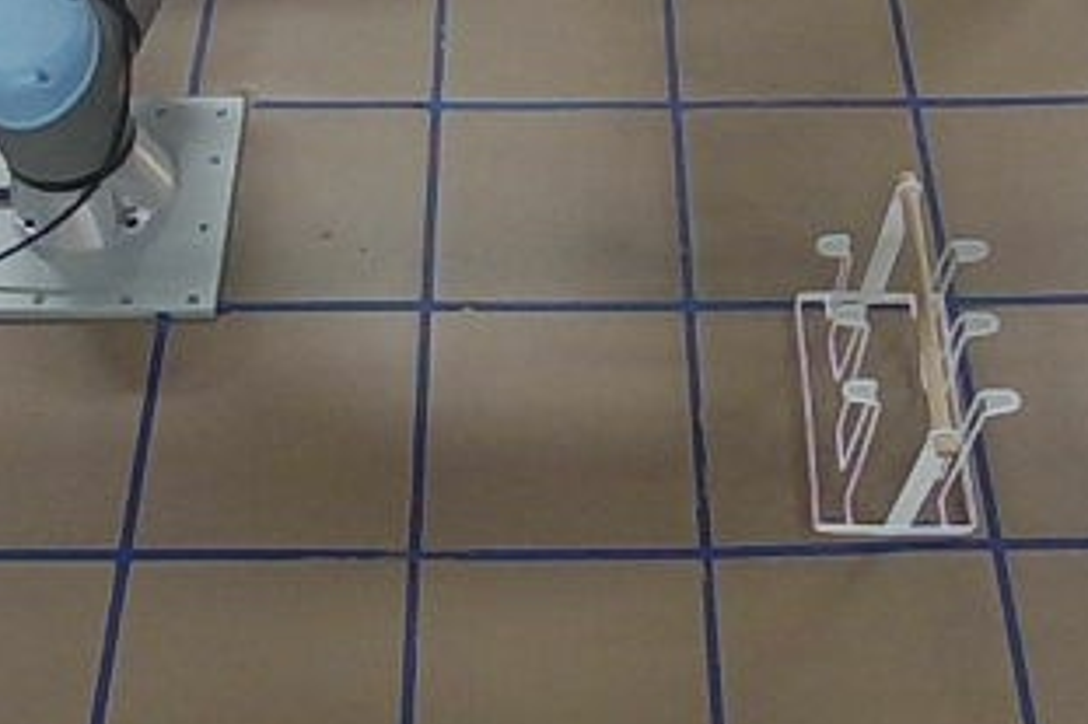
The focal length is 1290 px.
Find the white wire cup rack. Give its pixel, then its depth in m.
(893, 421), 1.113 m
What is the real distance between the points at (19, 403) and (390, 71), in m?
0.489
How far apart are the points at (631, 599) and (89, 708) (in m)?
0.432
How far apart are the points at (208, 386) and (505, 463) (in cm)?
27.5
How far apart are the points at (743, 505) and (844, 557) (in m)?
0.092
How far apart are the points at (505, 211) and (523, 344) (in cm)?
14.8
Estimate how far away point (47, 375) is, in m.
1.147
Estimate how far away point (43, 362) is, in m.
1.153
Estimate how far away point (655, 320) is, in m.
1.171
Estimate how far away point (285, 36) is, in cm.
134.2
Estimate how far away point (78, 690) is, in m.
1.005
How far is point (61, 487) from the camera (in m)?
1.090
